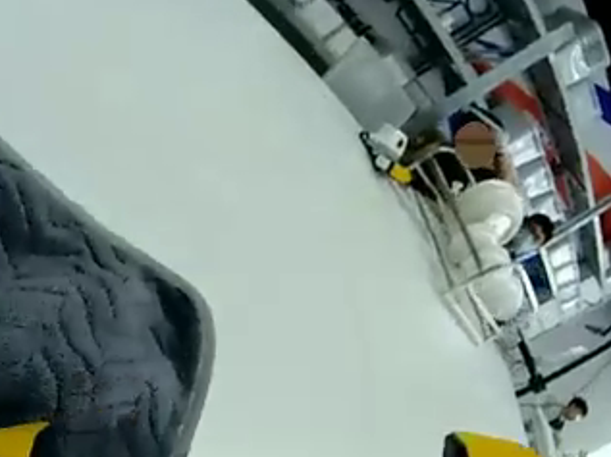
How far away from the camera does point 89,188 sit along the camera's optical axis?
196mm

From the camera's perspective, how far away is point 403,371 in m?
0.44

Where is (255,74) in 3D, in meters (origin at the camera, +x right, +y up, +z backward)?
(-0.064, 0.216, -0.538)

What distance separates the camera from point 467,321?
84.7 centimetres

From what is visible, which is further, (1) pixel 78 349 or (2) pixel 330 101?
(2) pixel 330 101

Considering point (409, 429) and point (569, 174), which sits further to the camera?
point (569, 174)

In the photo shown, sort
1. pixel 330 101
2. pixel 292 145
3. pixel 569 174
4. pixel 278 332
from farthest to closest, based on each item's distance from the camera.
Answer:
pixel 569 174 → pixel 330 101 → pixel 292 145 → pixel 278 332

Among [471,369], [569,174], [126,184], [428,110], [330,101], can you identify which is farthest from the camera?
[569,174]

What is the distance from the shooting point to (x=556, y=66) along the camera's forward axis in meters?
2.00

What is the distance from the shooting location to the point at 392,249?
63.5cm

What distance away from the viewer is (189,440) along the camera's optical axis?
154mm

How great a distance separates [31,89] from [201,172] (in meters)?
0.14

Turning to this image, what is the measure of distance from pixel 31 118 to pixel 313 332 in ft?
0.82

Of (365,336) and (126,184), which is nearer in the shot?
(126,184)

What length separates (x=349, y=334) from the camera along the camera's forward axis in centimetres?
36.5

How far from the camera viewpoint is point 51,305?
0.14 metres

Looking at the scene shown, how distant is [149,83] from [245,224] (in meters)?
0.14

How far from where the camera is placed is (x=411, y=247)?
30.41 inches

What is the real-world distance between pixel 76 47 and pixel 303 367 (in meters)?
0.29

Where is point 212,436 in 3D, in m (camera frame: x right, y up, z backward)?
(-0.044, -0.105, -0.183)

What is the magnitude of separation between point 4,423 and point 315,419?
0.21 metres

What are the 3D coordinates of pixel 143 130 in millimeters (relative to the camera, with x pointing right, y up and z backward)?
(-111, 70, -263)

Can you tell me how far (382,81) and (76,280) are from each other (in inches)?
60.34
